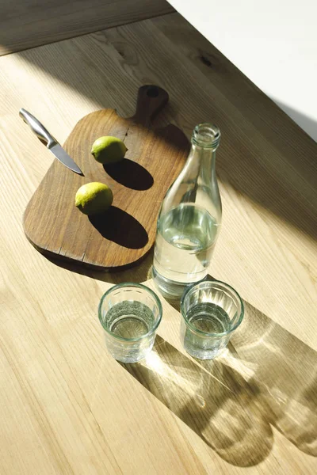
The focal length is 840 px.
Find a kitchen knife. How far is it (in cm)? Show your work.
Position in the image: (49, 141)
Edges: (20, 109), (80, 174)
Size in pixels = √((80 − 20)² + (174 − 109)²) = 88 px
Physical size ≈ 14.0 cm
Depth = focal length × physical size / size in pixels = 840 × 14.0 / 88 = 133.6 cm
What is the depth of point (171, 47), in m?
1.575
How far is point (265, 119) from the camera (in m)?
1.449
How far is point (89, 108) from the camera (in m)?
1.420
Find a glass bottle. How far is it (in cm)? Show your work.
Position in the image: (189, 218)
Edges: (171, 298), (209, 123)
Size in pixels = √((209 − 171)² + (298 − 123)²) = 179 px
Physical size ≈ 24.0 cm
Depth = focal length × physical size / size in pixels = 840 × 24.0 / 179 = 112.6 cm
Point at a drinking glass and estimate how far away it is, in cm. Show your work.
Position in the image: (129, 321)
Edges: (129, 362), (130, 283)
Size in pixels = √((130 − 129)² + (362 − 283)²) = 79 px
Physical size ≈ 10.4 cm
Depth = focal length × physical size / size in pixels = 840 × 10.4 / 79 = 110.6 cm
